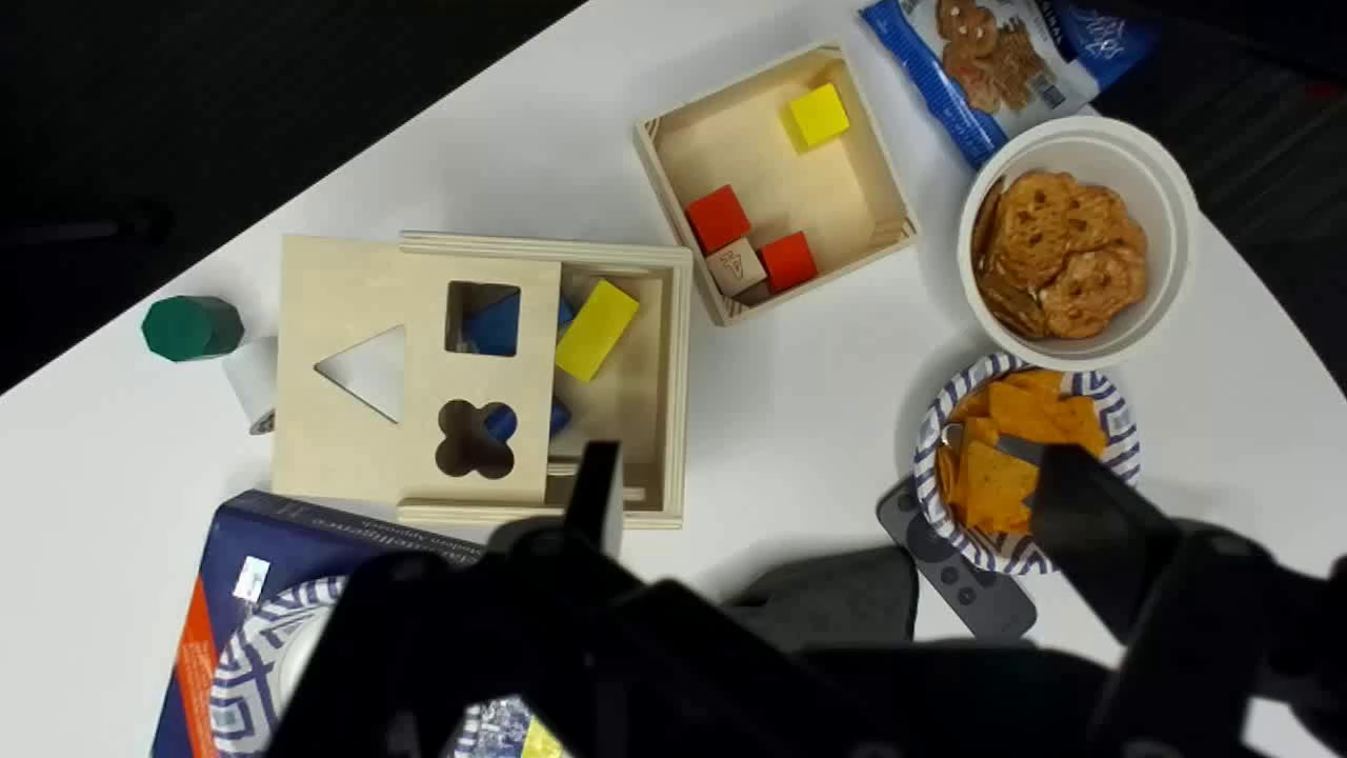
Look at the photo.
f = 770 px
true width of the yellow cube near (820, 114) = 1.6 inches.
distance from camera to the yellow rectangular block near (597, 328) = 18.6 inches.
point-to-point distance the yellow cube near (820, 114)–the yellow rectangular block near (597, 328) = 7.8 inches.
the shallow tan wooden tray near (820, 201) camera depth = 20.3 inches.
